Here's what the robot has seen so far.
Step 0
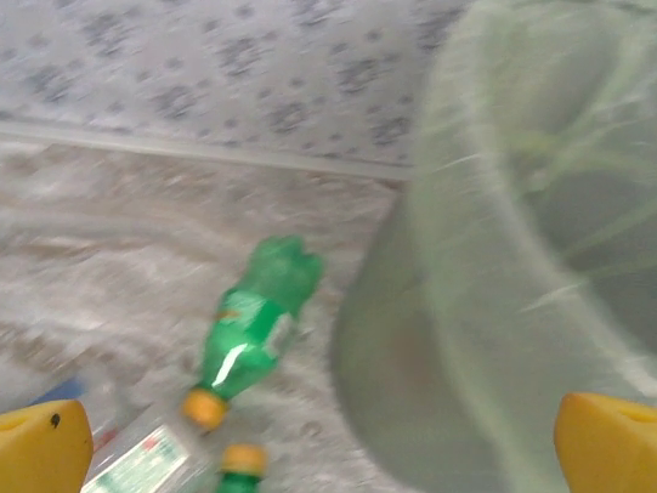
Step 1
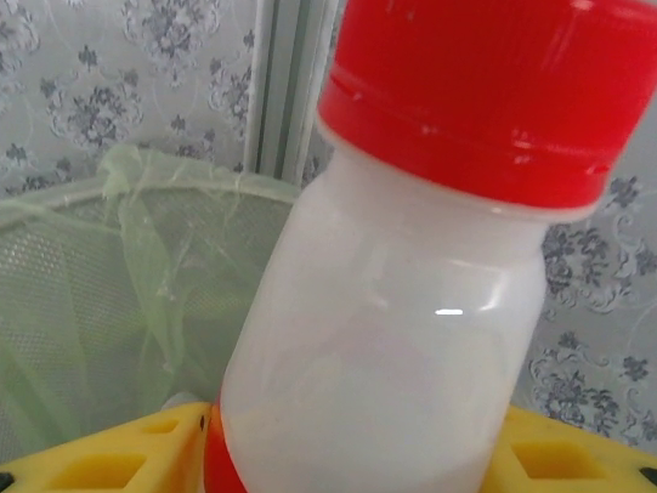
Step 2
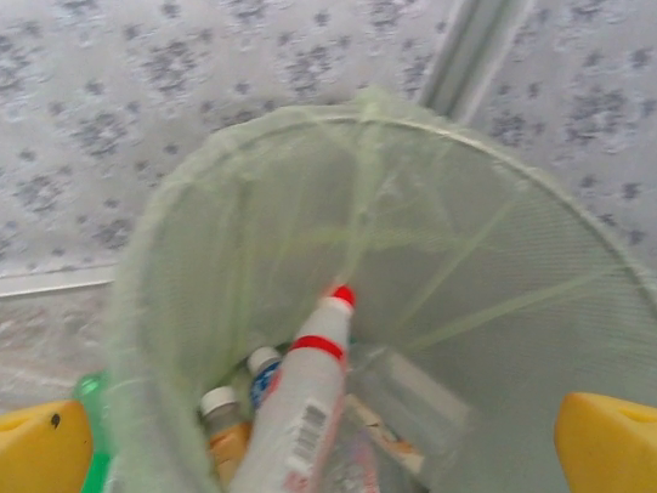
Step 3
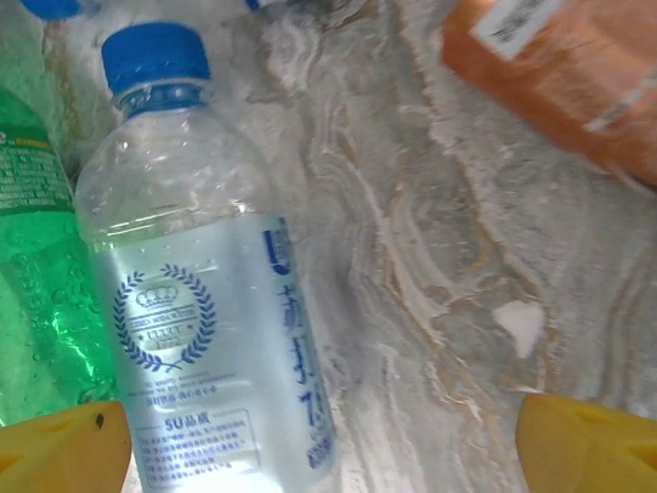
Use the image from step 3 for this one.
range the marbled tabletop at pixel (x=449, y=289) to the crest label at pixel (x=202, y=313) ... 9.8 cm
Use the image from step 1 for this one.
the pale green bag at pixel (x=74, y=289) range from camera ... 23.5 cm
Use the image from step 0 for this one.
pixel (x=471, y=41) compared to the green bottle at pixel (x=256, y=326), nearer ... pixel (x=471, y=41)
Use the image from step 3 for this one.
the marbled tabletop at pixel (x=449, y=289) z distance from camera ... 18.2 cm
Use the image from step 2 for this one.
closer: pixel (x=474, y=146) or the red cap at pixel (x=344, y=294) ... pixel (x=474, y=146)
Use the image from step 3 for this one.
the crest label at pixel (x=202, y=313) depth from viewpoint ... 12.5 cm
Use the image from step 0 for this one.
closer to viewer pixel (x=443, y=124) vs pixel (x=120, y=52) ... pixel (x=443, y=124)
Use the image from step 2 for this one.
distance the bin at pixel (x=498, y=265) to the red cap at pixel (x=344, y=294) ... 12.5 cm
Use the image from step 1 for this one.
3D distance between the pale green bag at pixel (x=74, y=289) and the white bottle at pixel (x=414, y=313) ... 22.3 cm
